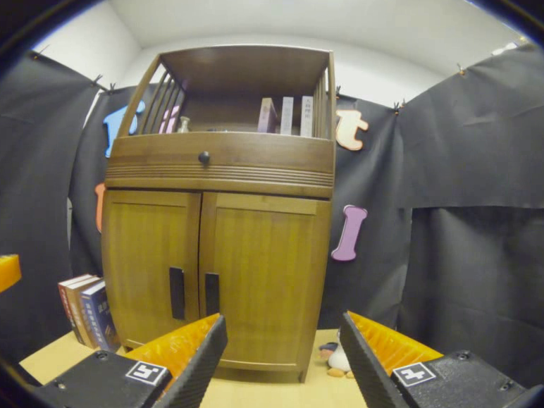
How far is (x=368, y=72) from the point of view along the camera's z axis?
1.24 metres

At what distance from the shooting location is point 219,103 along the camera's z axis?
2.911 ft

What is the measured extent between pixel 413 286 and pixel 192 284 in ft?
3.33

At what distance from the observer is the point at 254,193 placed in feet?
1.53

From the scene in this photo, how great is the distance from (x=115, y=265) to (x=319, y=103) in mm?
805

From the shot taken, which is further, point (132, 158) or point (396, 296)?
point (396, 296)

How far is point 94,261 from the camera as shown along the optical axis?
85.7 centimetres

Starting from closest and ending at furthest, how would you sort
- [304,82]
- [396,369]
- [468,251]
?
[396,369]
[468,251]
[304,82]

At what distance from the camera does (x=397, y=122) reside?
1.17 m

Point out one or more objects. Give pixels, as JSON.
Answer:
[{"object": "books", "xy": [91, 311]}]

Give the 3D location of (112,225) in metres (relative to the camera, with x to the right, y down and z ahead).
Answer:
(-0.387, 0.044, 0.442)

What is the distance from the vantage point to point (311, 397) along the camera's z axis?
366 mm

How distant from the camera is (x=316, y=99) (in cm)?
73.8

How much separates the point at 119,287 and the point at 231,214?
365 millimetres

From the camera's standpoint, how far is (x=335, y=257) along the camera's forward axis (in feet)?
3.36

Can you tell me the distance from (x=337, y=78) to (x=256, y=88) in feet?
2.38

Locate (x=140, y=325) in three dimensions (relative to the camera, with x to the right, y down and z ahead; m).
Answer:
(-0.352, 0.342, 0.428)

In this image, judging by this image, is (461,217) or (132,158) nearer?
(132,158)
